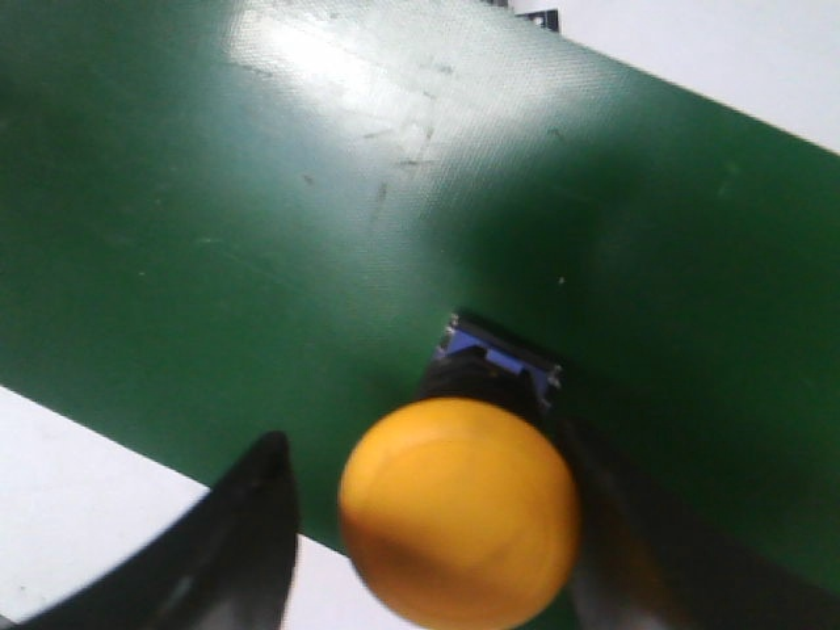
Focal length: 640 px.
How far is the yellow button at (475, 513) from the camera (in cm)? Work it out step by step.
Real size ≈ 3.5 cm
Edges: (340, 513), (578, 513)
Size in pixels = 578 - 340 = 238 px
Depth = focal length · real size / size in pixels = 640 · 3.5 / 238 = 9.4 cm
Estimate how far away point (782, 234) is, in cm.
15.6
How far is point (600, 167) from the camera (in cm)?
15.9
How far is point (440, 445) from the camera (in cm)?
9.1
